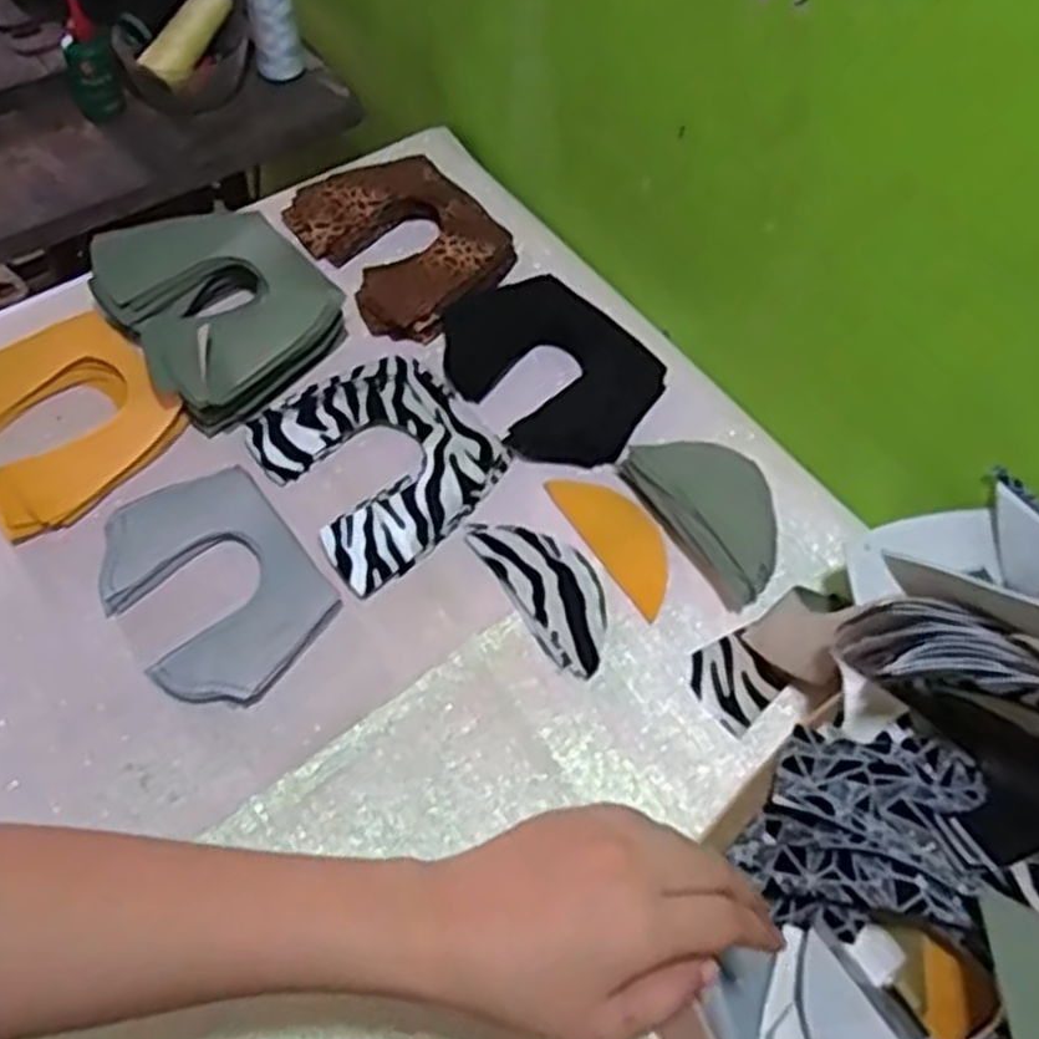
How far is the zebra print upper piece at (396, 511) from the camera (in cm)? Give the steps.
Endpoints: (307, 387), (427, 554)
True span: about 14.4 cm
Span in the image = sqrt((427 - 307)^2 + (554 - 387)^2) = 206 px
Focal length: about 970 px
Distance from the camera = focal length * true span / span in the image = 970 * 14.4 / 206 = 67.8 cm
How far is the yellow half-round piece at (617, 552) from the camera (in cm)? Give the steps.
Endpoints: (548, 480), (655, 619)
True span: about 11.8 cm
Span in the image = sqrt((655 - 548)^2 + (619 - 480)^2) = 175 px
Distance from the camera = focal length * true span / span in the image = 970 * 11.8 / 175 = 65.4 cm
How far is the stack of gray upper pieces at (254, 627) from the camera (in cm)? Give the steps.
Endpoints: (124, 505), (265, 693)
True span: about 14.9 cm
Span in the image = sqrt((265 - 124)^2 + (693 - 505)^2) = 235 px
Distance from the camera = focal length * true span / span in the image = 970 * 14.9 / 235 = 61.5 cm
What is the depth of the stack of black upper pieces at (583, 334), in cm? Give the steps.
Endpoints: (453, 306), (627, 446)
True span: about 16.8 cm
Span in the image = sqrt((627 - 453)^2 + (446 - 306)^2) = 223 px
Distance from the camera = focal length * true span / span in the image = 970 * 16.8 / 223 = 73.1 cm
